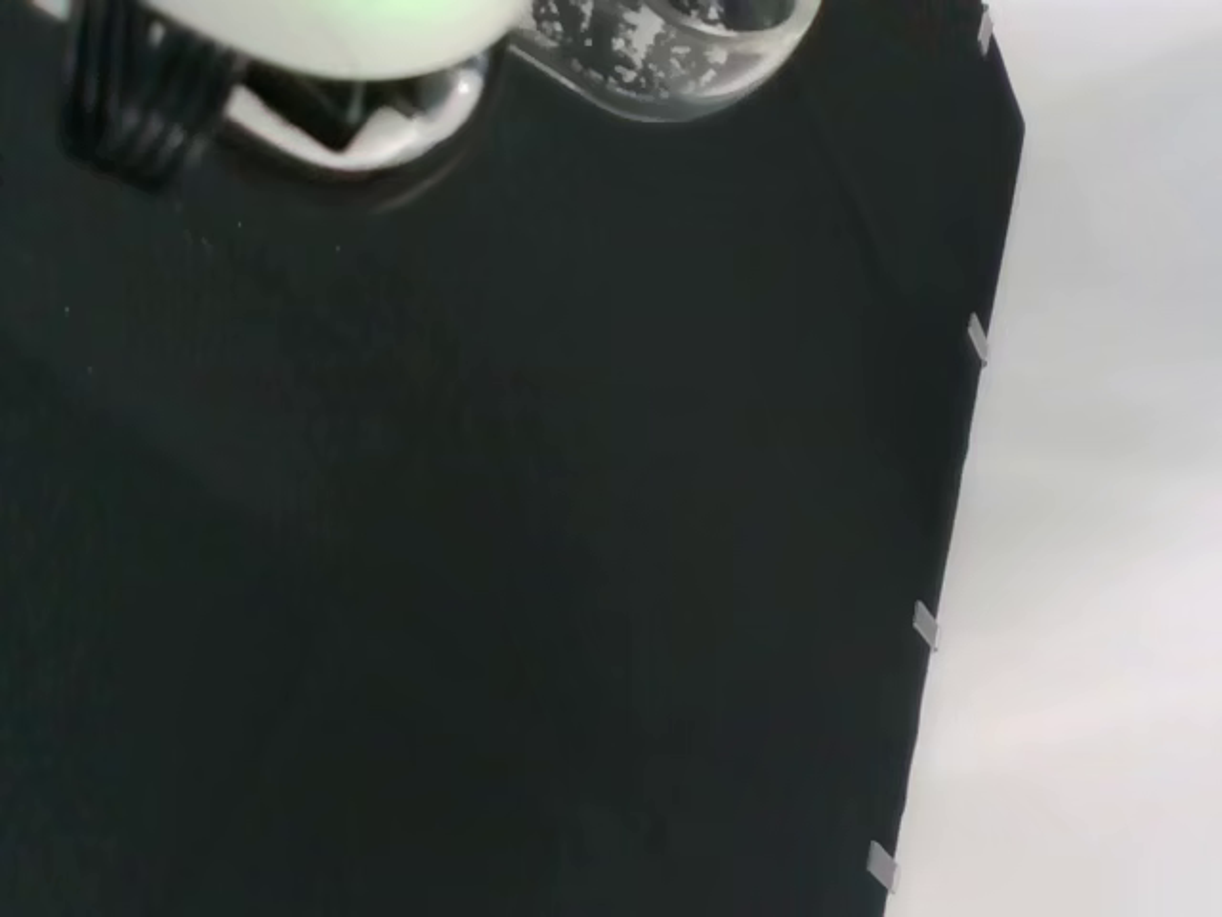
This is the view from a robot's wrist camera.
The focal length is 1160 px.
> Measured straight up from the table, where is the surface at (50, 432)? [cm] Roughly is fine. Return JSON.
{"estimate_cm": 0}
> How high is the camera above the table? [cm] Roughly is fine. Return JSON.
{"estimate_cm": 30}
